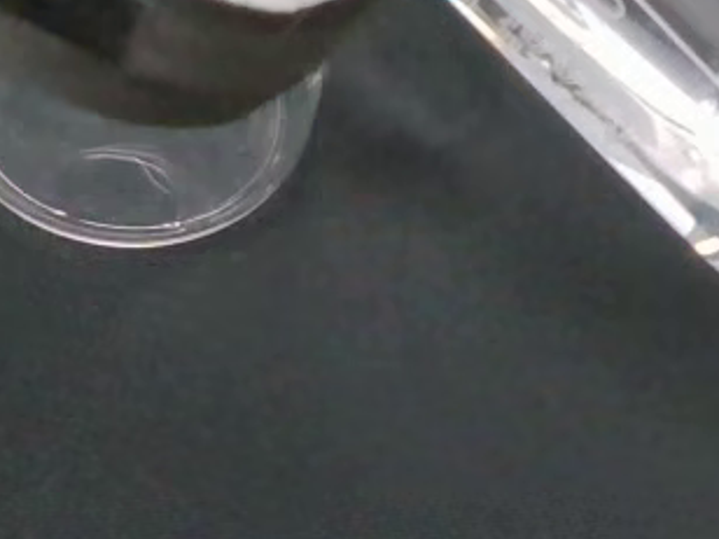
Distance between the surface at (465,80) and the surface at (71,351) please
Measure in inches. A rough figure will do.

4

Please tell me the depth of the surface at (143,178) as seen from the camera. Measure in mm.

241

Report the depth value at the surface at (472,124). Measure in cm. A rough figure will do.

27

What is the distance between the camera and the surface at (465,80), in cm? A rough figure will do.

27

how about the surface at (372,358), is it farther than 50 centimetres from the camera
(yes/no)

No

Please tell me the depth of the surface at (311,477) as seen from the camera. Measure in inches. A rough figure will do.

9

